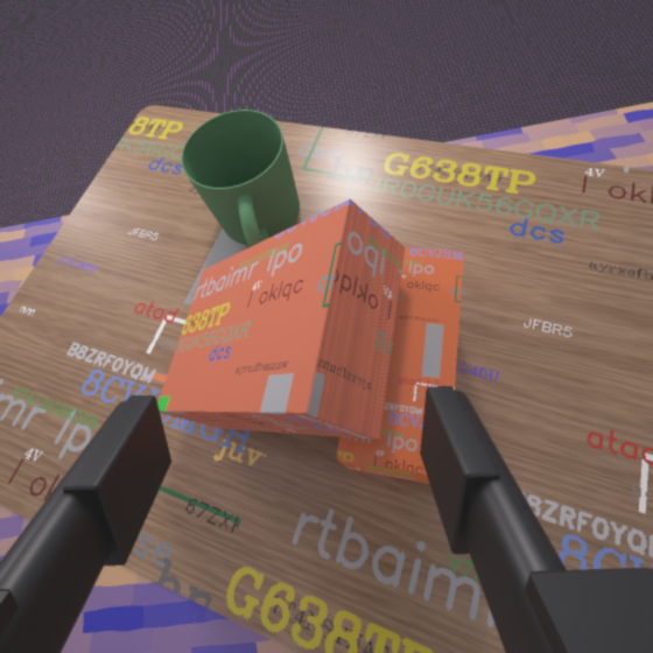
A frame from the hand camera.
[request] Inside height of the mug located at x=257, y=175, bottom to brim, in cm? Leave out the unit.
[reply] 6.5
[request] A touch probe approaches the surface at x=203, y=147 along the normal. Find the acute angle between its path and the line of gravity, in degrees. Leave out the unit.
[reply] 89
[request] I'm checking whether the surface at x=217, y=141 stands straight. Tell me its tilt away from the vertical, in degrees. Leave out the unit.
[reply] 1
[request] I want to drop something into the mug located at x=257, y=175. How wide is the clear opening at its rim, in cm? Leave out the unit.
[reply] 7.2
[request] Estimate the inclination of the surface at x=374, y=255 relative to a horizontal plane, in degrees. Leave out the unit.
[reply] 54
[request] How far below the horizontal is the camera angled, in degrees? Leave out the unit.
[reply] 65
